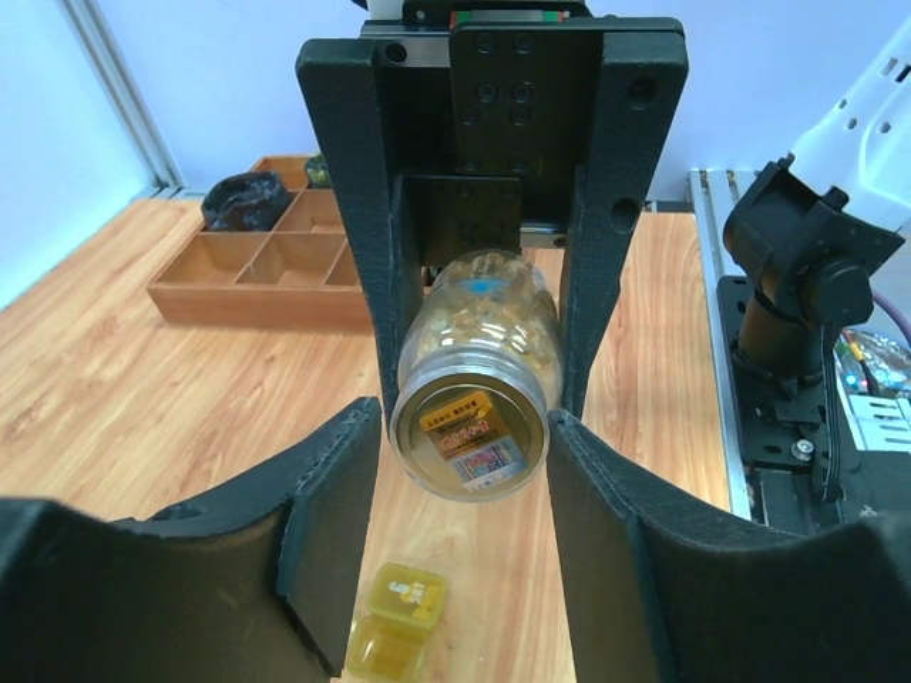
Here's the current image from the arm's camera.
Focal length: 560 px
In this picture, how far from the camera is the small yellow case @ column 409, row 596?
Roughly 30.5 centimeters.

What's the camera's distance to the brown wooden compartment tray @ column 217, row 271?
Roughly 58.2 centimeters.

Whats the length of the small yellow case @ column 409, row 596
Roughly 4.2 centimeters.

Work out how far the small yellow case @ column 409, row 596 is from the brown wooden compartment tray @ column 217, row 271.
Roughly 42.1 centimeters.

